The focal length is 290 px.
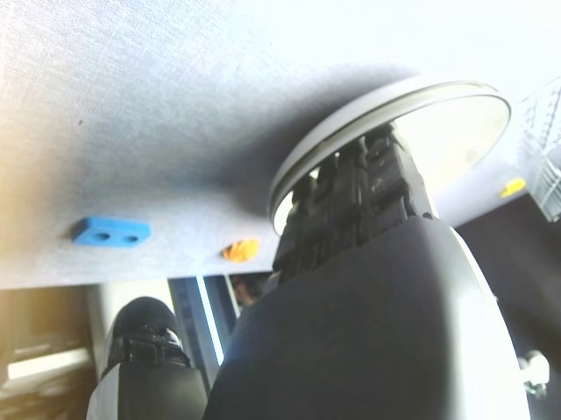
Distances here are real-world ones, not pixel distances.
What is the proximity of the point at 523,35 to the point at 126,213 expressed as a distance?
293 millimetres

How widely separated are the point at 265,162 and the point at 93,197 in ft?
0.35

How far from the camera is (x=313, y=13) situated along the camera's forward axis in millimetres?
122

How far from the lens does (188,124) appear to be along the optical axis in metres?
0.15

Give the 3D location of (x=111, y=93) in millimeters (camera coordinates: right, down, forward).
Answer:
(-78, -54, 118)

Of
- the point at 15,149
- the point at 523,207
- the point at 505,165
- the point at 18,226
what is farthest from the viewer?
the point at 523,207

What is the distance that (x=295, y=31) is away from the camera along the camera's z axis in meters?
0.13

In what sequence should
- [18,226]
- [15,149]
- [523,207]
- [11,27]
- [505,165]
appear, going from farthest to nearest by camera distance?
1. [523,207]
2. [505,165]
3. [18,226]
4. [15,149]
5. [11,27]

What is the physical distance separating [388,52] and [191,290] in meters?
0.57

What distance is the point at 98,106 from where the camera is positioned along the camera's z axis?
0.12 m

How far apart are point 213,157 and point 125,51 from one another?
77mm

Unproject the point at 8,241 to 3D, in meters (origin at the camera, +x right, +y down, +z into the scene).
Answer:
(-0.178, 0.011, 0.172)

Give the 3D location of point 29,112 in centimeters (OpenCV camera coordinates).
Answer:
(-10.6, -4.4, 11.1)

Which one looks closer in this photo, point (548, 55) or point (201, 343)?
point (548, 55)

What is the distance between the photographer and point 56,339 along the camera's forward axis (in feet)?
1.87

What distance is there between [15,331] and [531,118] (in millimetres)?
899

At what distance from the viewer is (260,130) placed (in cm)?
17.4

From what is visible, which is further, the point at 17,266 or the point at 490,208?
the point at 490,208

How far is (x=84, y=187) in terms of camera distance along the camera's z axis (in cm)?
15.9

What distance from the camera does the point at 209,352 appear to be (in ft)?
1.84

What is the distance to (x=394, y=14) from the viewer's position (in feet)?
0.45

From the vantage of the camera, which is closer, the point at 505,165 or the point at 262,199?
the point at 262,199

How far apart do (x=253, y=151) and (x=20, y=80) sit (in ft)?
0.37
